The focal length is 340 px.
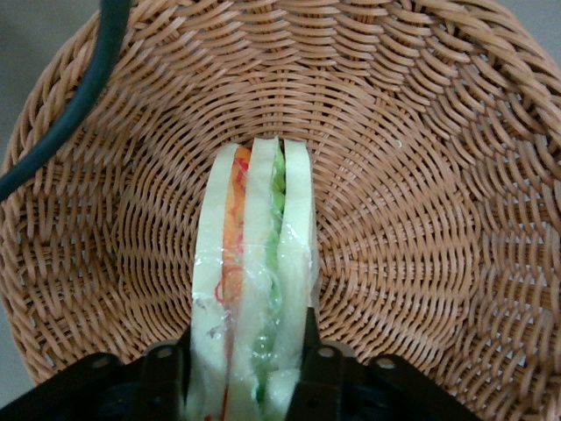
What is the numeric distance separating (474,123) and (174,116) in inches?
6.18

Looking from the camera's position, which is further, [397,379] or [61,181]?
[61,181]

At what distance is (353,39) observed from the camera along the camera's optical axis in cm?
15.7

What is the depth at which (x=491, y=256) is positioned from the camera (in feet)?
0.591

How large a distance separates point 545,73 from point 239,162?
0.420 feet

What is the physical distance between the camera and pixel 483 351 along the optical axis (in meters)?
0.180

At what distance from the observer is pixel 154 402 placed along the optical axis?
0.086 meters

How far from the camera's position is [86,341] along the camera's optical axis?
7.83 inches

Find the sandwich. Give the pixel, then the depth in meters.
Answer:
[252,290], 0.125 meters

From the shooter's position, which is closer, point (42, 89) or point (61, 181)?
point (42, 89)

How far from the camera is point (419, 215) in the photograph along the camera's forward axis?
7.29 inches

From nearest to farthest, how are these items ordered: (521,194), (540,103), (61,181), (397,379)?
(397,379) < (540,103) < (521,194) < (61,181)

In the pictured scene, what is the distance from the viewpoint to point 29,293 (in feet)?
0.595

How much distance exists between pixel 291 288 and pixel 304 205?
0.118ft

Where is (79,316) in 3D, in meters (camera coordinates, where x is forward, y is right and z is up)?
(0.198, -0.119, -0.059)

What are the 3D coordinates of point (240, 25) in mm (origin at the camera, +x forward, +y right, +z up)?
(161, -20, 90)

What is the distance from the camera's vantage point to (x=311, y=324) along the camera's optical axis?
0.447ft

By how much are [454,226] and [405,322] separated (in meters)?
0.061
